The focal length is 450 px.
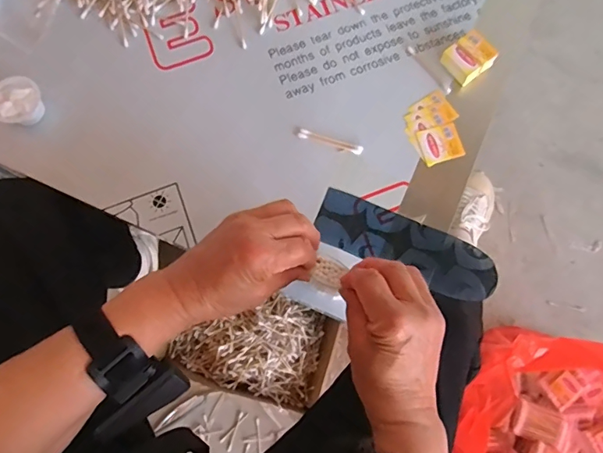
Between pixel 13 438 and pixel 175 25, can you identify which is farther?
pixel 175 25

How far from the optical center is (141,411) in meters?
0.339

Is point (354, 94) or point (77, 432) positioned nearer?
point (77, 432)

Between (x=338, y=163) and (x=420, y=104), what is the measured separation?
0.115m

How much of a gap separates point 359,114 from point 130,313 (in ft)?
1.050

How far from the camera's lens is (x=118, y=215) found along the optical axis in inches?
18.81

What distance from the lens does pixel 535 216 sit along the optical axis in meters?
0.937

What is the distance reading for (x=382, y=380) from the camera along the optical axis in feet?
1.019

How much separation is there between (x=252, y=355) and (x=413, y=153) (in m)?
0.493

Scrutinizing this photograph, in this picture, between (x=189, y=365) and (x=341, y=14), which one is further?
(x=189, y=365)

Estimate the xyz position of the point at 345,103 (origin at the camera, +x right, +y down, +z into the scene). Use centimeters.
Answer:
(4.9, -13.8, 50.5)

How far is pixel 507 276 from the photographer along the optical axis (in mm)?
903

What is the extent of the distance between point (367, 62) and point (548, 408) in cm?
61.2

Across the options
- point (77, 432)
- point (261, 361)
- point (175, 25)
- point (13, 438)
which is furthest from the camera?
point (261, 361)

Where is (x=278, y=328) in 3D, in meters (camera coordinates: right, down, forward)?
(-0.042, 0.187, 0.820)

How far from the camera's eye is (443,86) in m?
0.505

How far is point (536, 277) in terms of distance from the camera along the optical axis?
90.5 cm

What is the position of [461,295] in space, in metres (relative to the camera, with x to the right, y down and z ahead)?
(0.164, 0.071, 0.460)

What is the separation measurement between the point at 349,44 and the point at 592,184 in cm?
71.1

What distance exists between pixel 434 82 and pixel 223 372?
60.2 centimetres

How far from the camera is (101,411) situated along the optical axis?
12.92 inches

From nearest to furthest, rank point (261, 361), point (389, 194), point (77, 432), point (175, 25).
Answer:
1. point (77, 432)
2. point (389, 194)
3. point (175, 25)
4. point (261, 361)

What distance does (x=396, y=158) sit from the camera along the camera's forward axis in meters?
0.486
